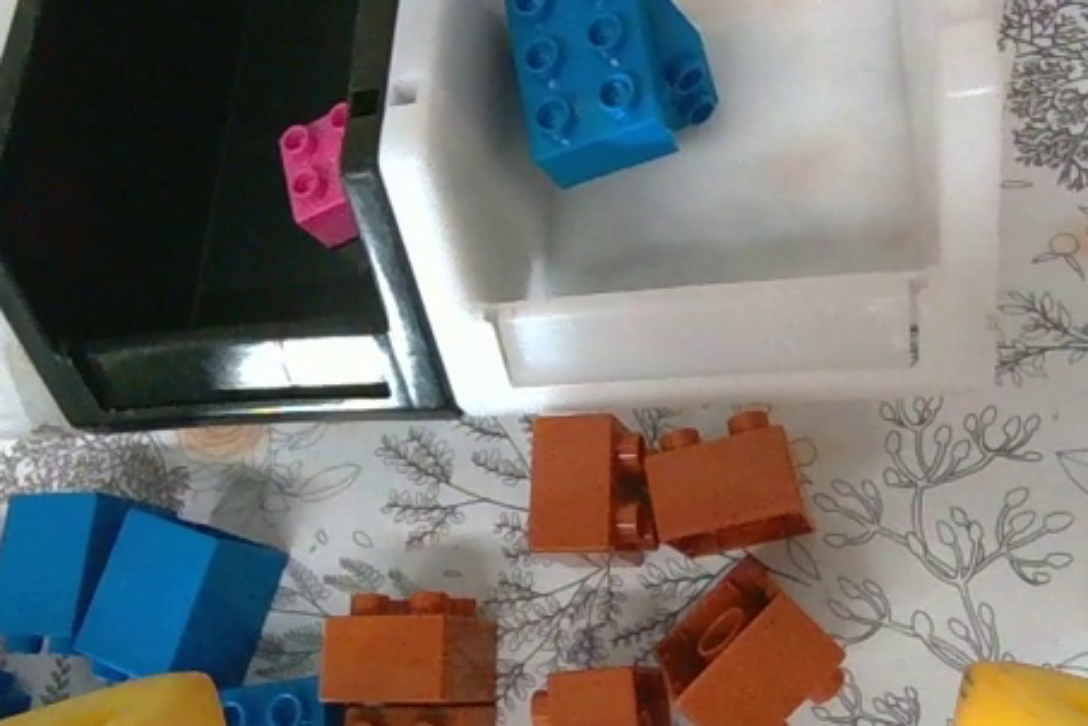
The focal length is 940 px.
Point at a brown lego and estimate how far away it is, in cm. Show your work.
Position in the image: (745, 655)
Endpoints: (692, 722), (803, 611)
Size in pixels = √((803 - 692)² + (722 - 611)²) = 157 px
Physical size ≈ 3.1 cm
Depth = focal length · physical size / size in pixels = 940 · 3.1 / 157 = 18.6 cm
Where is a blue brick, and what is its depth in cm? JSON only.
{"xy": [611, 66], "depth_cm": 22.0}
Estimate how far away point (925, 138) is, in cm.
18.9
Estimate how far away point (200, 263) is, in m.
0.303
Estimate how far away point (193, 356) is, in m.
0.243
